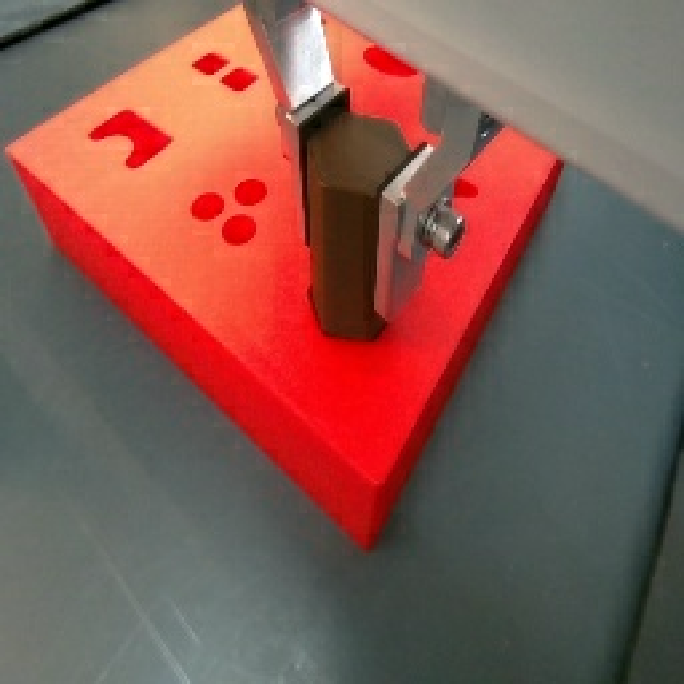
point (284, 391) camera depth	0.149 meters.
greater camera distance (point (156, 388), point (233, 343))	Point (156, 388).
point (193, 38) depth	0.274 meters.
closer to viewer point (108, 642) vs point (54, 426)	Point (108, 642).
